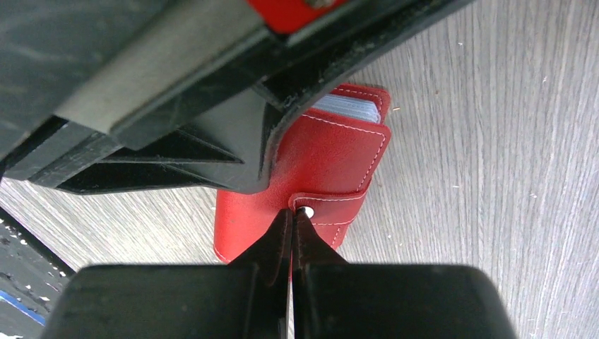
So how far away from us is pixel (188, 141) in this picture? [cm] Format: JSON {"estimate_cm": 8.6}
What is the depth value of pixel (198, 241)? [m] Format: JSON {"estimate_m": 0.198}
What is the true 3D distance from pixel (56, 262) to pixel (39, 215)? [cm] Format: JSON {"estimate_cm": 4.9}
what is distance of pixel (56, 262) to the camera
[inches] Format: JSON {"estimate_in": 8.5}
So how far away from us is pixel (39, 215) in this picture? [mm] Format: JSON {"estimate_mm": 188}
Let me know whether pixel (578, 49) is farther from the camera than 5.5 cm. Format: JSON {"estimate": true}
